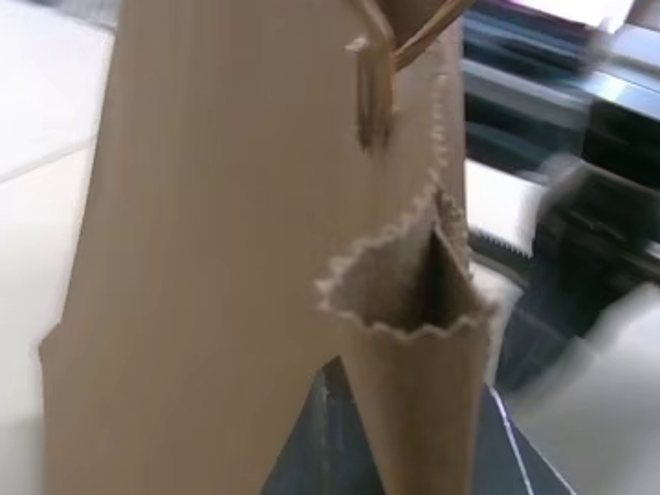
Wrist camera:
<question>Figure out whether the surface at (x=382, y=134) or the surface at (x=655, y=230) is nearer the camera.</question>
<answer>Looks like the surface at (x=382, y=134).</answer>
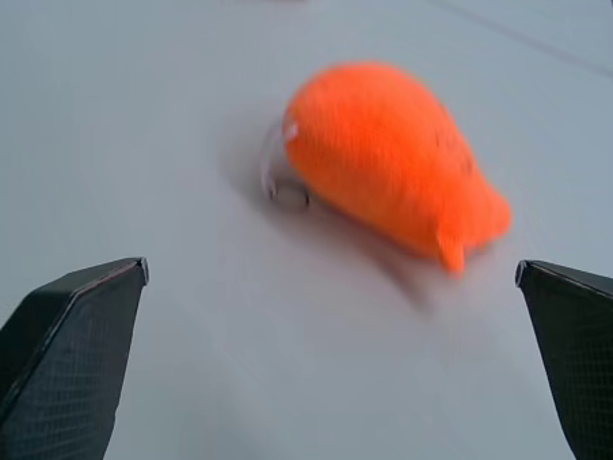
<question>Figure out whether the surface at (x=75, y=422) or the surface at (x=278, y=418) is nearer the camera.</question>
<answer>Looks like the surface at (x=75, y=422).</answer>
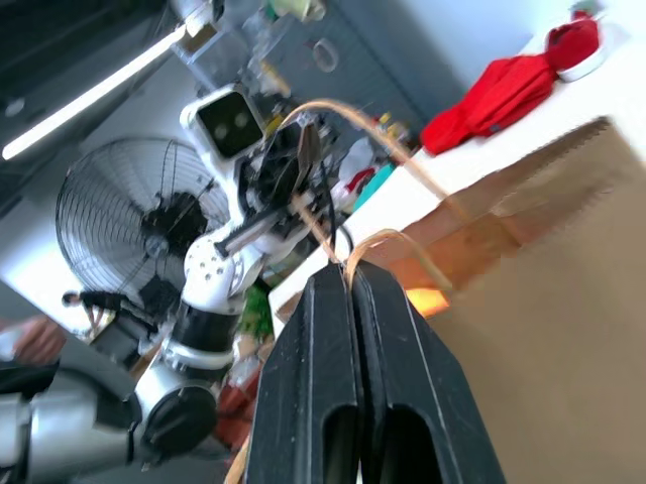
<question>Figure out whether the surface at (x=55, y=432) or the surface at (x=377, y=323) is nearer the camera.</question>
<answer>Looks like the surface at (x=377, y=323).</answer>
